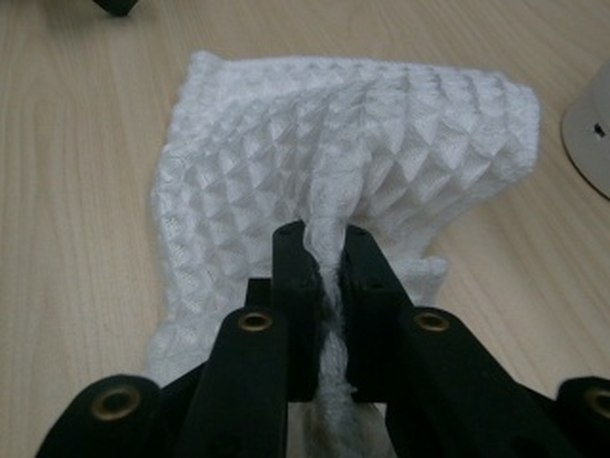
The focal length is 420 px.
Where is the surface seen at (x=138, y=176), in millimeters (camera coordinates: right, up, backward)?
(-72, 23, -175)

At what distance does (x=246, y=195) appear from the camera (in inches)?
5.73

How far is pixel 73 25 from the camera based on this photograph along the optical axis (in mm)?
216

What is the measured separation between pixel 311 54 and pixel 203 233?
0.420 ft

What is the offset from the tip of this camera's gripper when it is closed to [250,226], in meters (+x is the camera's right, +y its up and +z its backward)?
(-0.021, 0.007, -0.027)

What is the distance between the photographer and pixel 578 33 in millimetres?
255

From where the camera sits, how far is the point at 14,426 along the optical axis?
12.6cm

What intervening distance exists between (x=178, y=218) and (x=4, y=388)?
0.265 ft

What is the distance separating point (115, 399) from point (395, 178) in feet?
0.304

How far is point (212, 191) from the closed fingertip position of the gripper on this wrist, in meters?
0.062

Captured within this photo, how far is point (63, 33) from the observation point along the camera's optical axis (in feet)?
0.697

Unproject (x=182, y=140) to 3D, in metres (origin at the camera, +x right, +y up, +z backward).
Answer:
(-0.054, 0.039, -0.179)

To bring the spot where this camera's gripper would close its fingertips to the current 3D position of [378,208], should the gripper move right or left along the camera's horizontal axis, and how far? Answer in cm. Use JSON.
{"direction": "right", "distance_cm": 2.0}

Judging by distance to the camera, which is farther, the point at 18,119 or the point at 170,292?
the point at 18,119

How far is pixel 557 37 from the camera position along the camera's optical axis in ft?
0.823

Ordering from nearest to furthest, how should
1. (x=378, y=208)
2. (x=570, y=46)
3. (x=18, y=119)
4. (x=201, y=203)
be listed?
(x=378, y=208) → (x=201, y=203) → (x=18, y=119) → (x=570, y=46)

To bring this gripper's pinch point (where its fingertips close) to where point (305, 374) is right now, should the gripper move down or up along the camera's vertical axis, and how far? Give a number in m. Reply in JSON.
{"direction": "down", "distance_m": 0.022}

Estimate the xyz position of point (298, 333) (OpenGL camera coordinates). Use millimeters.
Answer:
(-1, -19, -78)

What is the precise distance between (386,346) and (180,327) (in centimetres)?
7.4

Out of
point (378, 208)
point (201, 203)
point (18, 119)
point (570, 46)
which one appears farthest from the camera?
point (570, 46)

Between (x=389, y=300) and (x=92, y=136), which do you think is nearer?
(x=389, y=300)

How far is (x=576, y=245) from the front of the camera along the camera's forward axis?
18.3cm

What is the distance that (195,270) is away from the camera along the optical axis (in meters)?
0.142

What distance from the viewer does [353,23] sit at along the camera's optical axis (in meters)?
0.240

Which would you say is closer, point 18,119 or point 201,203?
point 201,203

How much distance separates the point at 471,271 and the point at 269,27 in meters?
0.168

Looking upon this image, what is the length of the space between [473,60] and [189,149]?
165mm
